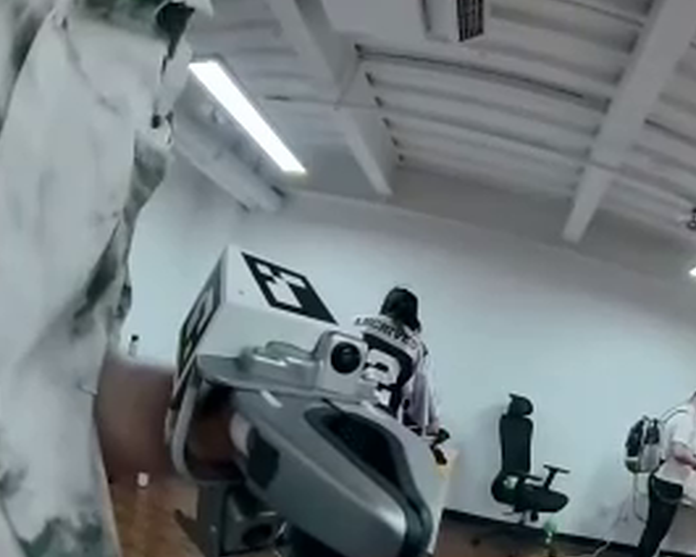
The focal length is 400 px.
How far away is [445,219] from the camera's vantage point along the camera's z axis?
11.456 feet

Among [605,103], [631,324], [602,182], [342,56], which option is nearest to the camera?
[605,103]

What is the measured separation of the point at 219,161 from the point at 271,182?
76.6 centimetres

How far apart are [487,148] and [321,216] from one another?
170.9 centimetres

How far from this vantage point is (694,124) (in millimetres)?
1691

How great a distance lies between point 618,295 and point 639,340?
444 millimetres

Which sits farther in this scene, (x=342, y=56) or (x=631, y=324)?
(x=631, y=324)

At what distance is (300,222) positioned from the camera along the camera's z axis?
4.153 meters

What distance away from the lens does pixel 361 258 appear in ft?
12.498

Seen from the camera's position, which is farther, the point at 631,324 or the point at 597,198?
the point at 631,324

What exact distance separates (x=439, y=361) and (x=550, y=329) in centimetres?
98.9

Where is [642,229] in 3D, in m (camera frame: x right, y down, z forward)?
(2.427, -0.590, 2.895)

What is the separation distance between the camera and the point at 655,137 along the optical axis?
1952 mm

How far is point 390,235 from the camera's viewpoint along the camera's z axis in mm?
3779

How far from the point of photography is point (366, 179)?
3.802m

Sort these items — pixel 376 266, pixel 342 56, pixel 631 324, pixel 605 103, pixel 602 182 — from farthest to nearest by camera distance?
pixel 376 266 > pixel 631 324 > pixel 342 56 > pixel 602 182 > pixel 605 103

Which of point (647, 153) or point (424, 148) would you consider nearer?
point (647, 153)

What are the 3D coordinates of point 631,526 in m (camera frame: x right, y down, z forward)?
(2.243, 2.046, 2.273)

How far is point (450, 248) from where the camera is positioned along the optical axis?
3.541m

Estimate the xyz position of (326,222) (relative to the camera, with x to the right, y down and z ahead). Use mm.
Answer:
(-199, -520, 4050)

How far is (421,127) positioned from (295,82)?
3.130 feet

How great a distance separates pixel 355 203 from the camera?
12.573 ft

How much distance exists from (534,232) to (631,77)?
1.872 meters
